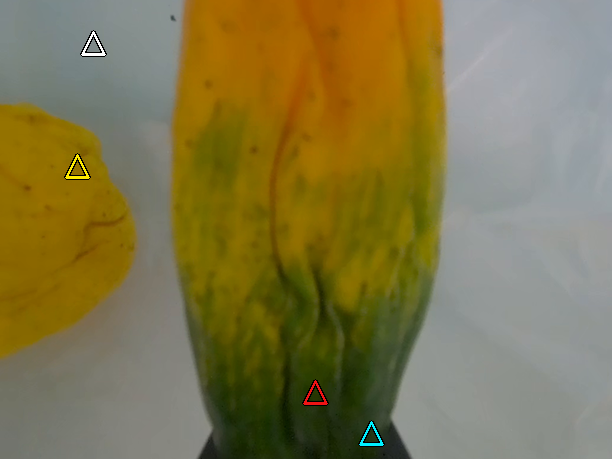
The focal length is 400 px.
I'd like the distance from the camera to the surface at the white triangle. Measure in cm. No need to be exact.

17 cm

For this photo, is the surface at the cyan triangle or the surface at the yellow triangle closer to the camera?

the surface at the cyan triangle

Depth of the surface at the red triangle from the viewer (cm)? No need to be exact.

6 cm

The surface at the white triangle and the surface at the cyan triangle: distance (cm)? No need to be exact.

18 cm

